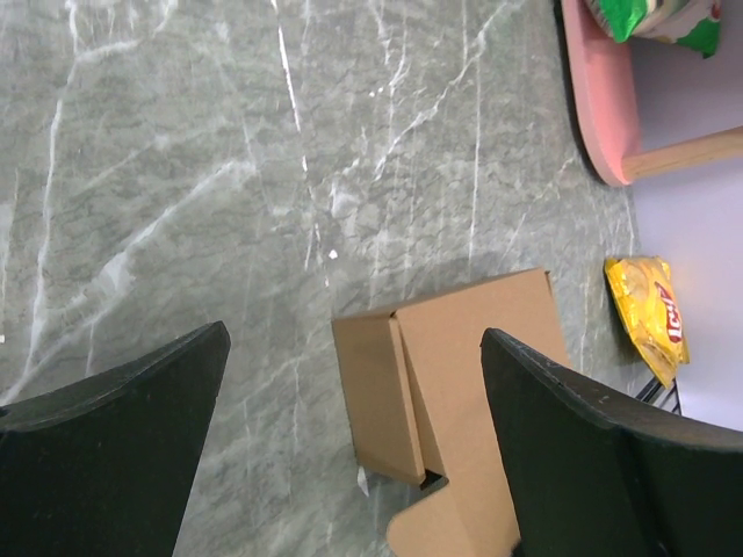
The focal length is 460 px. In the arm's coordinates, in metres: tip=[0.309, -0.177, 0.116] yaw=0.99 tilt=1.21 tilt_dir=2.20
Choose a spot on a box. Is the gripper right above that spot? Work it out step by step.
Box: at (409, 356)
Spot straight below the gripper: (216, 344)
Error right in the picture ~ 0.082 m
Error up in the picture ~ -0.005 m
Picture right, in the arm's axes = (cos(yaw), sin(yaw)) = (cos(0.99), sin(0.99)) = (0.549, 0.836)
Picture up, in the arm's axes = (-sin(yaw), cos(yaw)) = (-0.836, 0.549)
Move = error right * picture right + error up * picture up = 0.082 * (0.549, 0.836) + (-0.005) * (-0.836, 0.549) = (0.049, 0.066) m
Goal = tip + move = (0.309, -0.177) + (0.049, 0.066) = (0.358, -0.111) m
Length of the move = sqrt(0.049**2 + 0.066**2) = 0.082 m
Lined up (within 0.02 m)? 0.082 >= 0.02, so no
